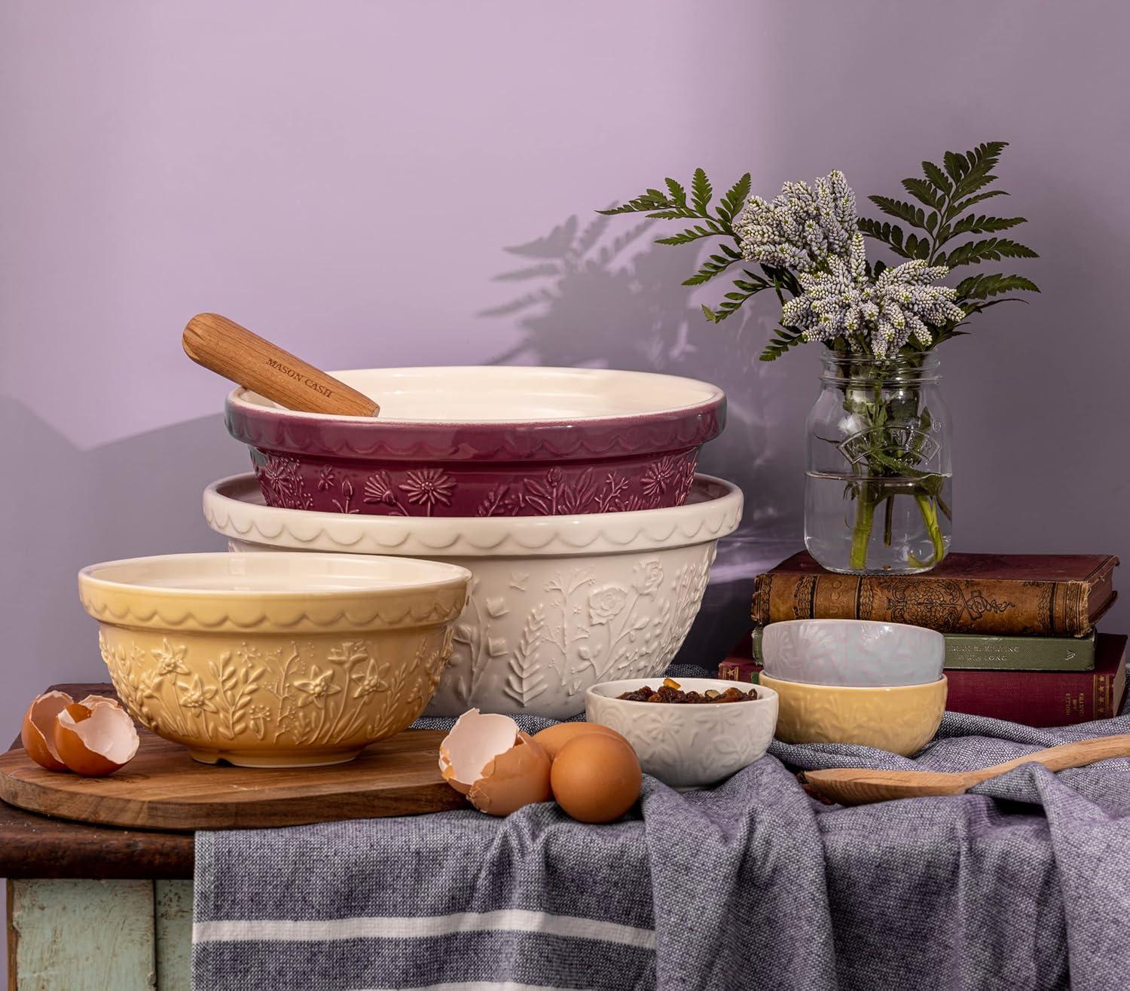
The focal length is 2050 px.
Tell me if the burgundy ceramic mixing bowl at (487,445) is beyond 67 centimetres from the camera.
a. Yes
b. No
a.
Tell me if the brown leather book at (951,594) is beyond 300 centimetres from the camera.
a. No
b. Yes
a.
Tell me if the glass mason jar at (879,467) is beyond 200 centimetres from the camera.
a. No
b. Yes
a.
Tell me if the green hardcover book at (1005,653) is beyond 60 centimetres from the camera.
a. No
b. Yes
b.
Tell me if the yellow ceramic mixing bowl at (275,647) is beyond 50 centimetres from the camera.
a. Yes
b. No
a.
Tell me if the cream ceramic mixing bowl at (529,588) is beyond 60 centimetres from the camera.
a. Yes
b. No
a.
